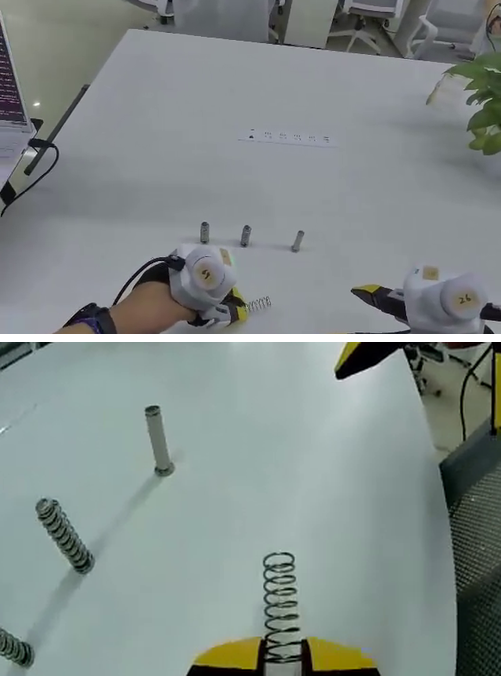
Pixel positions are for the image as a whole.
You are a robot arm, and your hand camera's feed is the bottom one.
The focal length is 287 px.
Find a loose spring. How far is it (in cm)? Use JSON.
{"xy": [281, 601], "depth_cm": 15.8}
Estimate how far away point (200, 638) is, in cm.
13.7
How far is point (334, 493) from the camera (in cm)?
22.5
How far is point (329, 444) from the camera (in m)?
0.272
